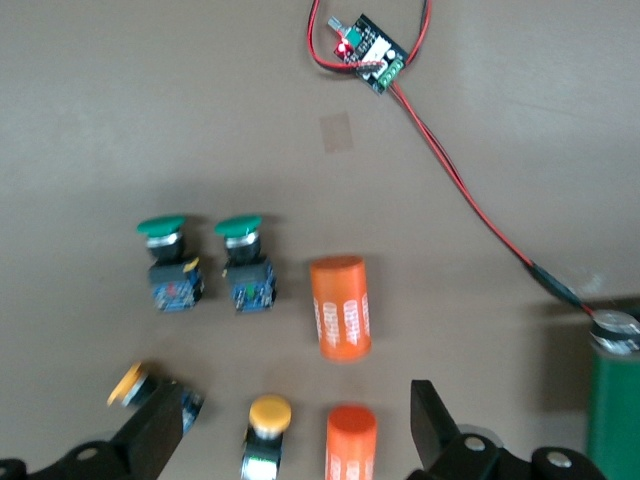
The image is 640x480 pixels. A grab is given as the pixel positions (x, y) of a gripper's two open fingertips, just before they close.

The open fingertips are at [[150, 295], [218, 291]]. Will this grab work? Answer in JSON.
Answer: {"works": true}

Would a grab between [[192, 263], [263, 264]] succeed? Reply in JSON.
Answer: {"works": false, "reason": "finger_hits_object"}

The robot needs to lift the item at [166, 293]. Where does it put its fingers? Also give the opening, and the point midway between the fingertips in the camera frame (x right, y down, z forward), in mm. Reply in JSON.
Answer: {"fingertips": [[146, 264], [210, 256]], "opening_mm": 59, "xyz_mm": [-128, 14, 342]}

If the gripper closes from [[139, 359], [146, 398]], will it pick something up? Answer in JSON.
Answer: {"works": true}

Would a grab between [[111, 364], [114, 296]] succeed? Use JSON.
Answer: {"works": false, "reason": "misses"}

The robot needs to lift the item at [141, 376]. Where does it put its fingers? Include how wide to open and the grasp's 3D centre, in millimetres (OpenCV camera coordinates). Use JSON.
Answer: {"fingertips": [[119, 365], [159, 394]], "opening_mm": 47, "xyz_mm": [-179, 132, 374]}

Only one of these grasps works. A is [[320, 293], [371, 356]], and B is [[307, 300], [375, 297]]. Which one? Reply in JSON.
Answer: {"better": "B", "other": "finger_hits_object"}

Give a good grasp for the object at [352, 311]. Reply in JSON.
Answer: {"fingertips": [[304, 304], [379, 298]]}

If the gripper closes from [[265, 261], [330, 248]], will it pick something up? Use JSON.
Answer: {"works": false, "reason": "finger_hits_object"}

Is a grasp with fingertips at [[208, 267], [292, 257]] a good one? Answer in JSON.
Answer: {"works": true}

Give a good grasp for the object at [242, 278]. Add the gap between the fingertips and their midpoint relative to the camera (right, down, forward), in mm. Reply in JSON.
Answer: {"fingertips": [[216, 265], [281, 255]], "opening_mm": 58, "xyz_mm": [-65, 14, 339]}

